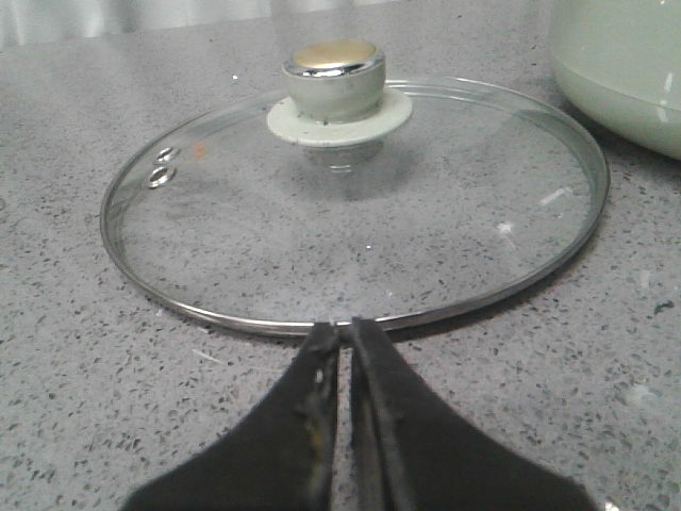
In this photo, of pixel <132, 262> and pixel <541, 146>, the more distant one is pixel <541, 146>.
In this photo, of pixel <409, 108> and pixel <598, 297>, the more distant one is pixel <409, 108>.
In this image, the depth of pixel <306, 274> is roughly 21.2 centimetres.
